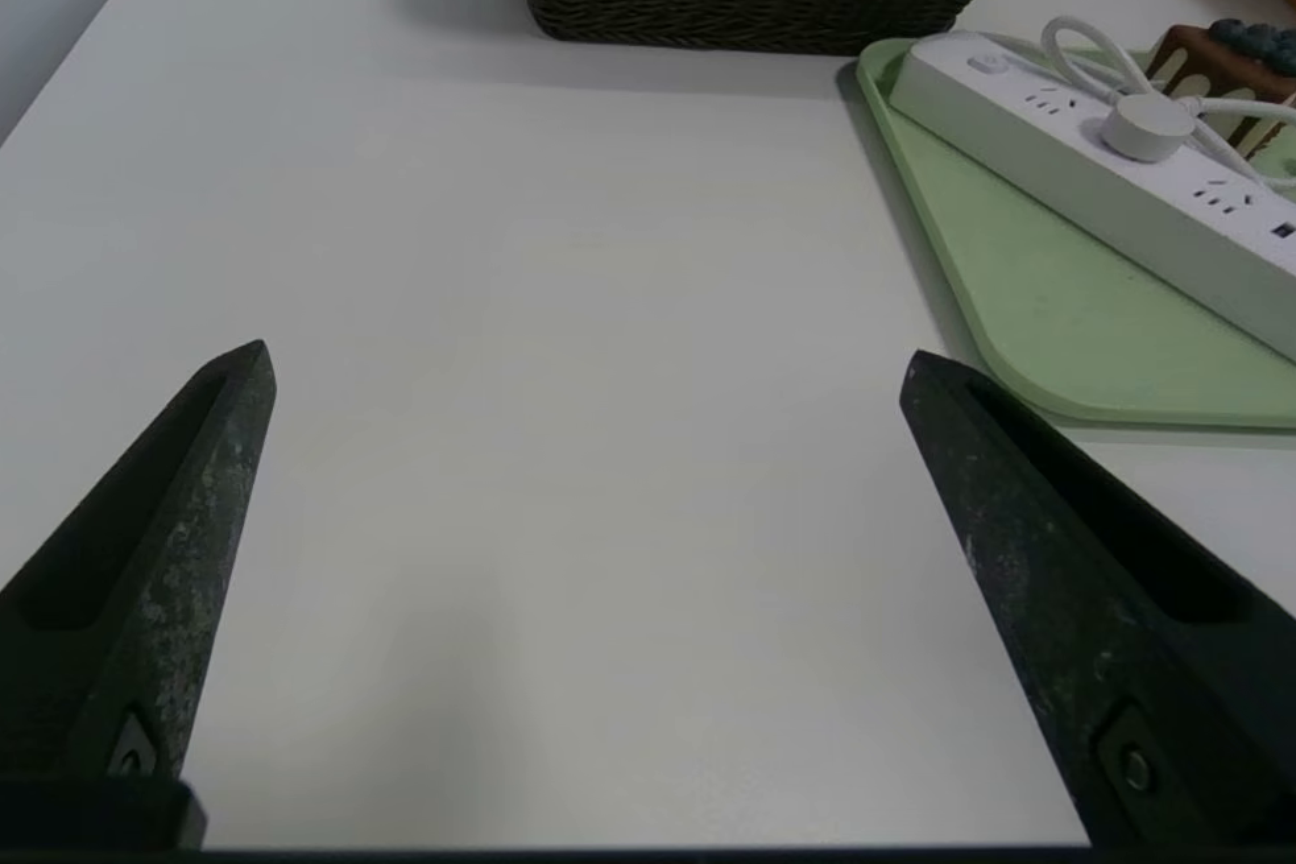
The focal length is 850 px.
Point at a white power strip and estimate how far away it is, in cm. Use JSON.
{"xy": [1258, 259], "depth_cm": 31.9}
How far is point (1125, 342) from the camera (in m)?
0.328
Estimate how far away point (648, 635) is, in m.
0.247
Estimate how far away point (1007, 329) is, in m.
0.330
